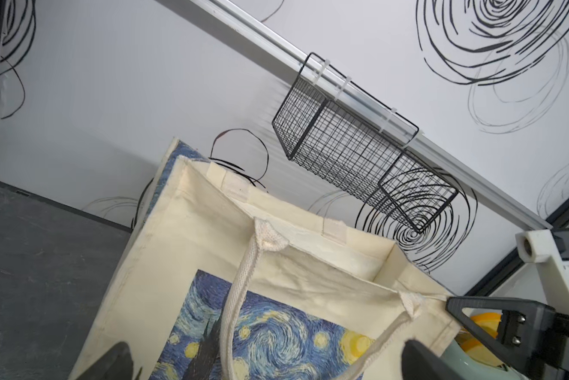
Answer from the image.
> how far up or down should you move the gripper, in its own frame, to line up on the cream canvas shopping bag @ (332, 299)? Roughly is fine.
Down: 14 cm.
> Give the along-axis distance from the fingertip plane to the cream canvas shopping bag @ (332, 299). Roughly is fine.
15 cm.
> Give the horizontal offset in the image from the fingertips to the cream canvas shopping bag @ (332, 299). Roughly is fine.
Right: 7 cm.
